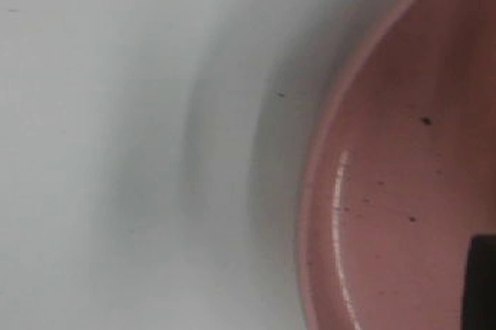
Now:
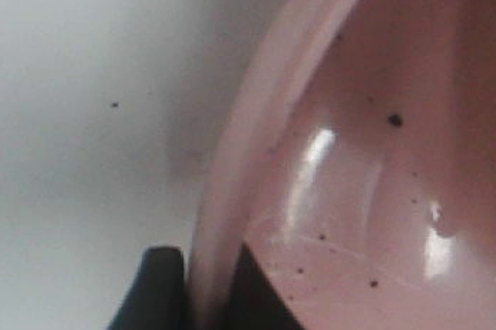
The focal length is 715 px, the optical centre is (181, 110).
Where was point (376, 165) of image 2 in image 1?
[424, 155]
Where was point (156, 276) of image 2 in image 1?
on the gripper
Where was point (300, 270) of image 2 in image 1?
[375, 201]
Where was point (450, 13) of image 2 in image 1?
[474, 77]
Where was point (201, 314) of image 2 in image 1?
on the gripper
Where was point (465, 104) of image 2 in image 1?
[479, 131]
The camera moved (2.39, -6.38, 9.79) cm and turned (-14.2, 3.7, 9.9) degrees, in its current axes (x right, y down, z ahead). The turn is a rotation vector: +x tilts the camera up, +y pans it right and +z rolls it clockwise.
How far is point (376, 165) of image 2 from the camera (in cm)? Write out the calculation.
Same point in image 1: (424, 155)
Lens distortion: small
Without the rotation = (424, 155) rotated by (14.2, -3.7, -9.9) degrees = (367, -61)
Disparity in y = -61 - 165 = -226 px
Pixels from centre = -61 - 110 = -171 px
Depth = (focal length × move down - pixels from centre × move ahead) / disparity = (715 × (-6.38) - (-171) × 9.79) / (-226) = (-4561.7 - (-1674.09)) / (-226) = -2887.61 / (-226) = 12.8 cm
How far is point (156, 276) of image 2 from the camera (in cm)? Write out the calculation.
Same point in image 1: it moves with the camera, so can't triangulate
Depth ≈ 10.4 cm
